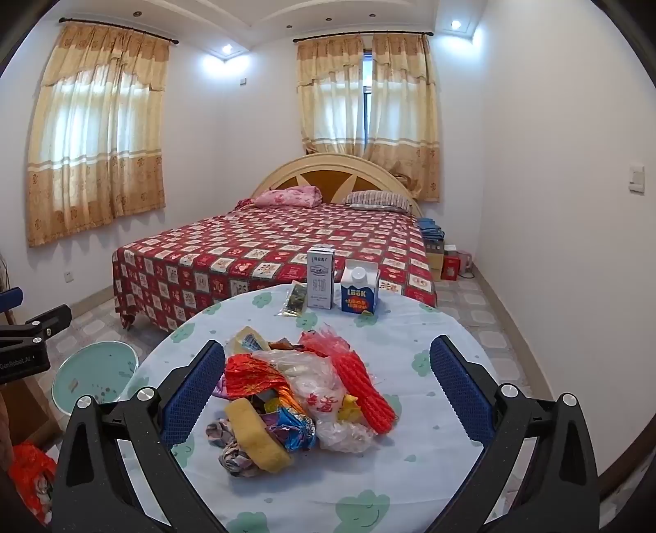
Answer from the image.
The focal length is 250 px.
Considering only the image's vertical axis, to reach the red plastic bag at (324, 343), which way does the white carton at (322, 254) need to move?
down

Taking the red plastic bag at (324, 343) as the reference, is the white carton at (322, 254) closer or farther from the camera's point of view?
farther

is the white carton at (322, 254) less than 11 cm across
yes

